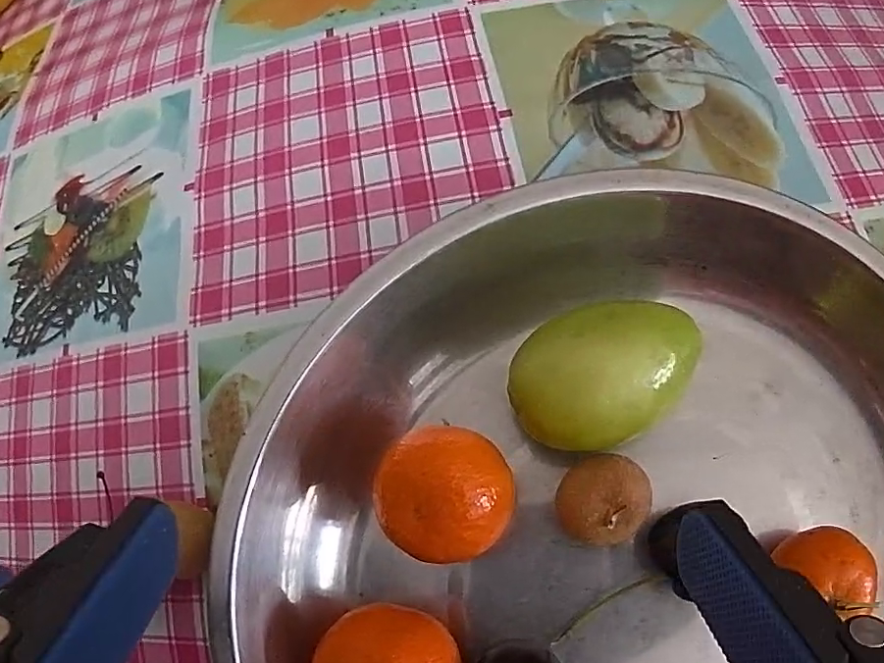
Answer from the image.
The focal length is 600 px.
**Please work out how wide the green fruit at pixel 595,376 is. Report lengths in cm.**
3.7

**At what distance from the camera does the metal bowl appear, in cm?**
15.9

